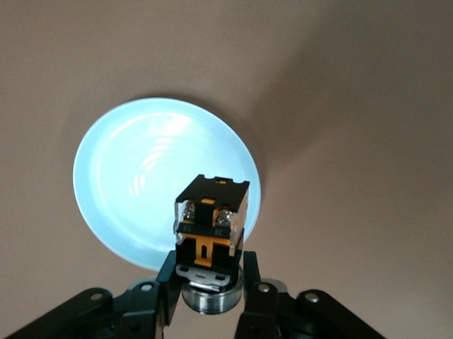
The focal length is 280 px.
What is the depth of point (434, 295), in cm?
31.9
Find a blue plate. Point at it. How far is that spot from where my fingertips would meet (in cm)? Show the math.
Where the fingertips would meet: pixel (211, 276), depth ≈ 16.4 cm
Blue plate: pixel (140, 155), depth ≈ 26.9 cm
Ahead = object depth − fingertip depth = 26.9 − 16.4 = 10.5 cm
Right of the fingertips ≈ -7.6 cm
Down from the fingertips ≈ -7.9 cm
Total distance = √(ahead² + right² + down²) = √(10.5² + (-7.6)² + (-7.9)²) = 15.2 cm
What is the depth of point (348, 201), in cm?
28.2
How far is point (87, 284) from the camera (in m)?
0.336
